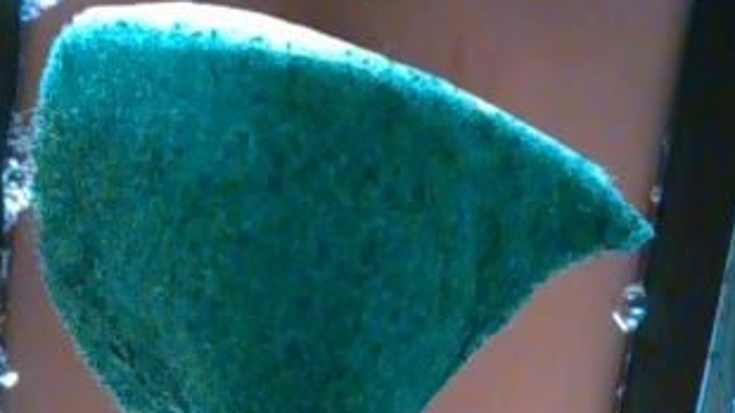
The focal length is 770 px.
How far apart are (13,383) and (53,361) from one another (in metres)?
0.01

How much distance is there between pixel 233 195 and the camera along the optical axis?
76 mm

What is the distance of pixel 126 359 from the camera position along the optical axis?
0.09 meters

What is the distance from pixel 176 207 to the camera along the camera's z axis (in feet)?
0.25

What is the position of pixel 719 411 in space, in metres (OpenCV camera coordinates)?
(0.098, 0.058, 0.223)

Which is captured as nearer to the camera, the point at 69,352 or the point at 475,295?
the point at 475,295

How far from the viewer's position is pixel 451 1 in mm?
210

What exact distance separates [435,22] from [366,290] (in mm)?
145

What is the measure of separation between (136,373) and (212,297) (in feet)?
0.06

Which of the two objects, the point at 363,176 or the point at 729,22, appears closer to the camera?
the point at 363,176

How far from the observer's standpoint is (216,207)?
7.6 cm

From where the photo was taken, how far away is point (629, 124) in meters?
0.21

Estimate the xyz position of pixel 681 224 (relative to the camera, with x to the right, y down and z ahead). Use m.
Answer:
(0.079, 0.005, 0.205)

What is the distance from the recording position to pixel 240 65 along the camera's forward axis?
0.252ft

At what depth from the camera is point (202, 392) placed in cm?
8.0

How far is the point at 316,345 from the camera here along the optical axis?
0.08m

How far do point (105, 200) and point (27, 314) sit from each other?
0.15 m

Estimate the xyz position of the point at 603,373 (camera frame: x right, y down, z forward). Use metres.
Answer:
(0.065, 0.047, 0.219)

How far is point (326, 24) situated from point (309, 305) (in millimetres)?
145

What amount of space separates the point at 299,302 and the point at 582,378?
0.16 m

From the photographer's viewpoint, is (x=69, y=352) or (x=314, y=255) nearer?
(x=314, y=255)
